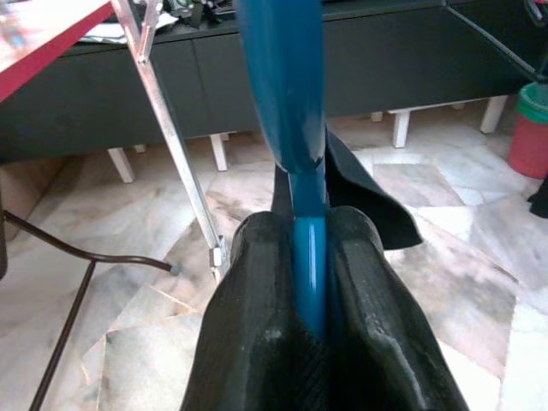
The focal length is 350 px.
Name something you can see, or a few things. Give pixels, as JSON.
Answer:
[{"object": "blue hanger", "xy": [286, 95]}]

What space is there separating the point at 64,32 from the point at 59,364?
77.2 centimetres

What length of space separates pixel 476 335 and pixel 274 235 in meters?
0.90

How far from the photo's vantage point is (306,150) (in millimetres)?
67

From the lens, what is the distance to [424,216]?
108.5 cm

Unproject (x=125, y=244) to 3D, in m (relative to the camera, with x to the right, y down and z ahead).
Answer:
(-0.491, 0.136, 1.127)

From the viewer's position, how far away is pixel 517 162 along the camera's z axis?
119.4 cm

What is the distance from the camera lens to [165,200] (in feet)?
4.20

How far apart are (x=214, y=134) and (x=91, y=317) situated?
26.41 inches

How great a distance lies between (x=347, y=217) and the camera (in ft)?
0.28

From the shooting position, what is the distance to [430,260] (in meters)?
0.96

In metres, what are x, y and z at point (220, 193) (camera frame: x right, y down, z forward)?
(-0.205, -0.036, 1.281)

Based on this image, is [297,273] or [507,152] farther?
[507,152]

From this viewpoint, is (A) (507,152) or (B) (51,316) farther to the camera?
(A) (507,152)

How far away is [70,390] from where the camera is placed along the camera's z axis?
0.80 meters

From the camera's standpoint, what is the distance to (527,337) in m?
0.78

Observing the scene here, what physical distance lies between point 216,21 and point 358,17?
0.42m

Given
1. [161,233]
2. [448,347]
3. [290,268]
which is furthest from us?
[161,233]
